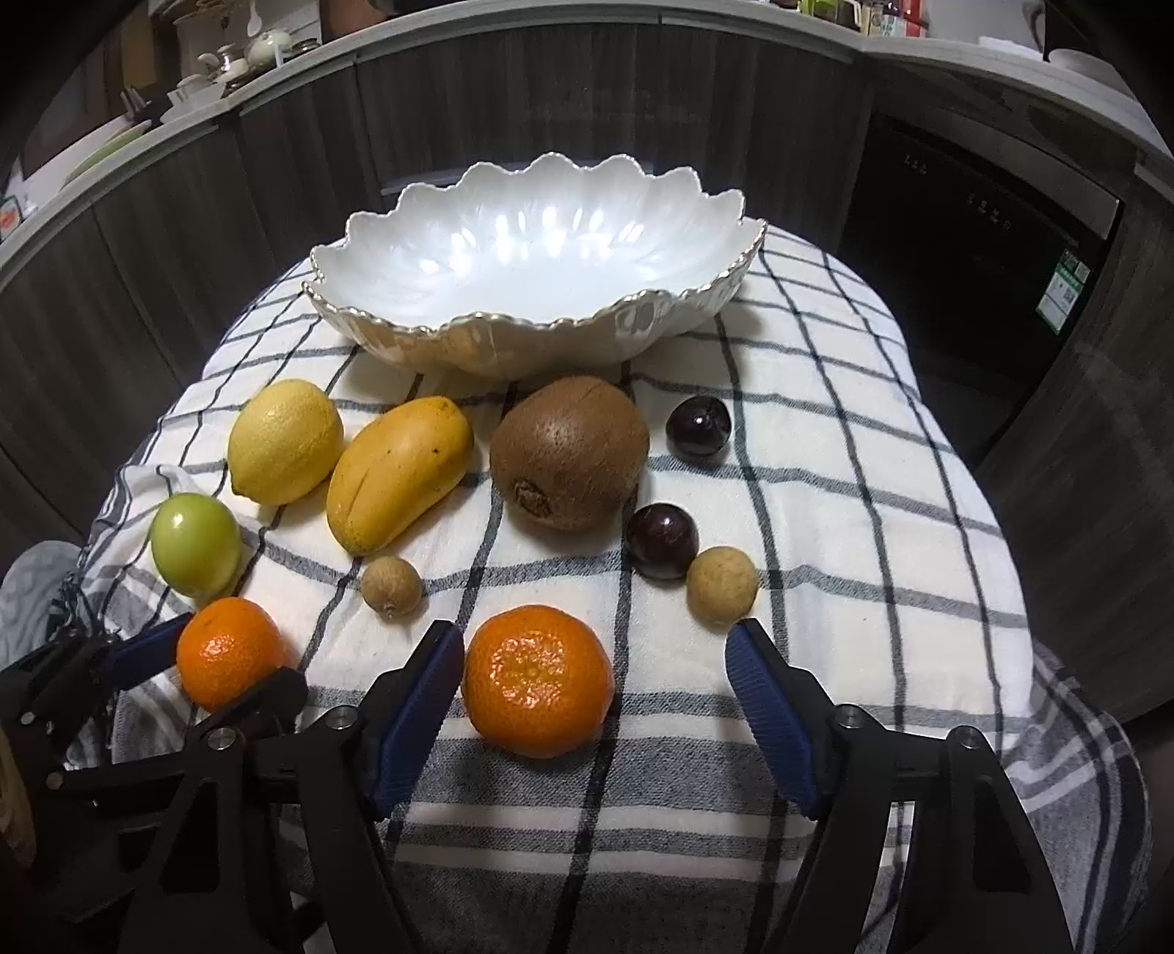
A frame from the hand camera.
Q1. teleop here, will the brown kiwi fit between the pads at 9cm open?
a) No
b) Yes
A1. b)

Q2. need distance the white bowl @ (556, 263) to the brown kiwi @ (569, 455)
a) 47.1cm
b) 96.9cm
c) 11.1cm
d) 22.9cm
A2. d)

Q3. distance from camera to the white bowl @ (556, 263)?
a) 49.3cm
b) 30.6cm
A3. b)

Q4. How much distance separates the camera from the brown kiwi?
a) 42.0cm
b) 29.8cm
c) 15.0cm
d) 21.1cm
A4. c)

